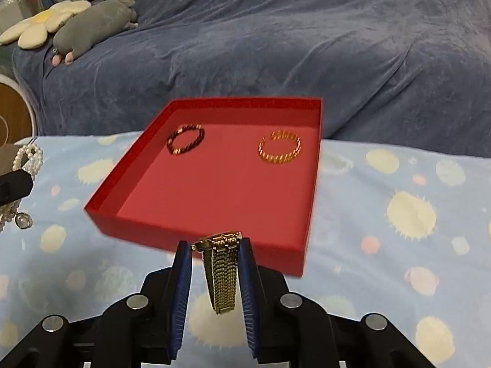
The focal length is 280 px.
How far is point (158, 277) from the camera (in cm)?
9.3
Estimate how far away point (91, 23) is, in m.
1.040
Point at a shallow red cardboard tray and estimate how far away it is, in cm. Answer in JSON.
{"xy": [286, 253], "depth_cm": 21.4}
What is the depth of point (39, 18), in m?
1.082
